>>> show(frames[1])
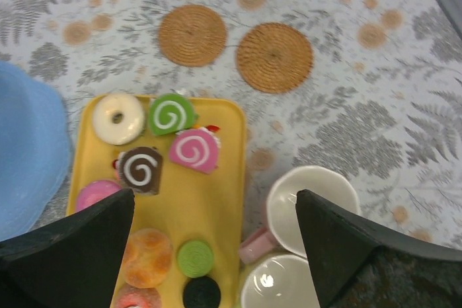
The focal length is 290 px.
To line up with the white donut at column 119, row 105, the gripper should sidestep left.
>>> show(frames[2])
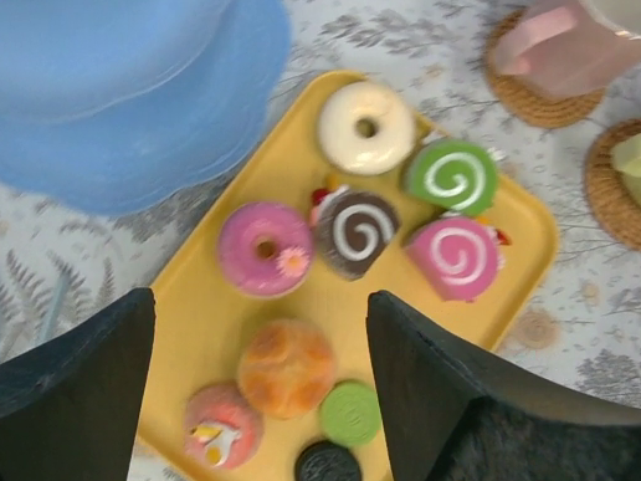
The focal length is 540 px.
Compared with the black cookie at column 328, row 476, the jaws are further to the left in the image.
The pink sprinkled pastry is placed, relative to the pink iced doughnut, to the right in this shot.
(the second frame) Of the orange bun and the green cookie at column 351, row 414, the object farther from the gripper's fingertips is the green cookie.
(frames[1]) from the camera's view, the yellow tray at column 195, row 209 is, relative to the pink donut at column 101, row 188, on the right.
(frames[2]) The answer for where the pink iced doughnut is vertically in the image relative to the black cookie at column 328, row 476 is up.
